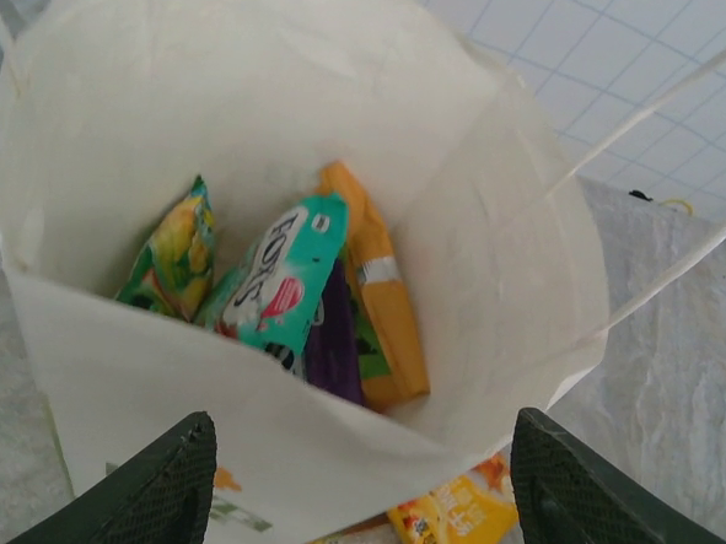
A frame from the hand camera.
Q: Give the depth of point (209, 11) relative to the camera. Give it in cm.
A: It's about 19.3 cm away.
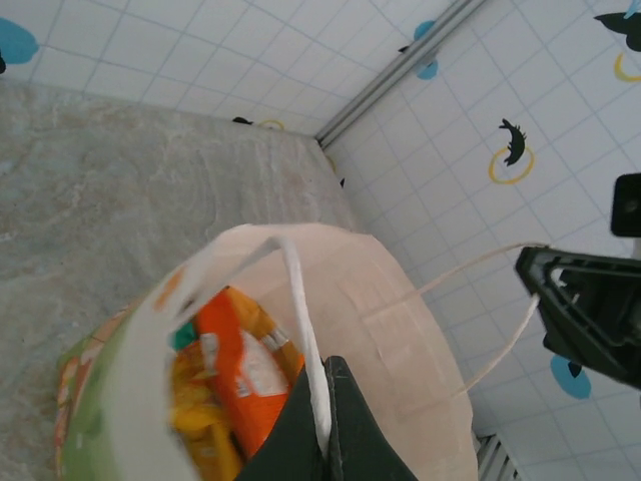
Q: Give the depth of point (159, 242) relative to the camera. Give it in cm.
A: It's about 46.7 cm away.
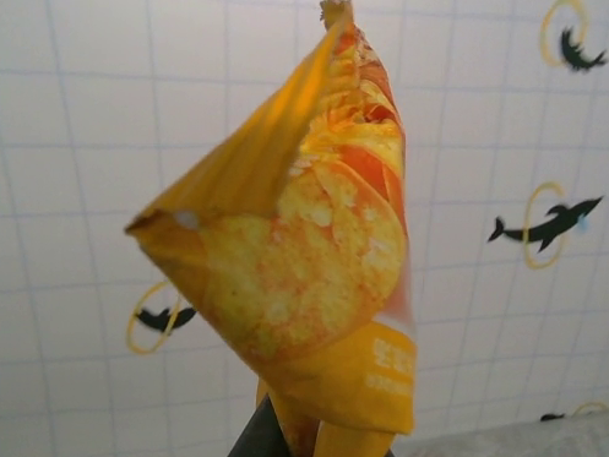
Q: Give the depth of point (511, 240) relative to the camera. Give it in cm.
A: It's about 66.9 cm away.
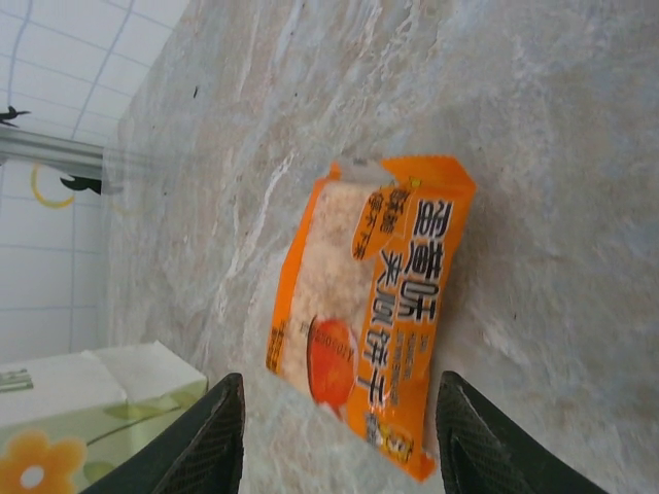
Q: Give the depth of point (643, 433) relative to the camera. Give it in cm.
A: It's about 8.8 cm away.
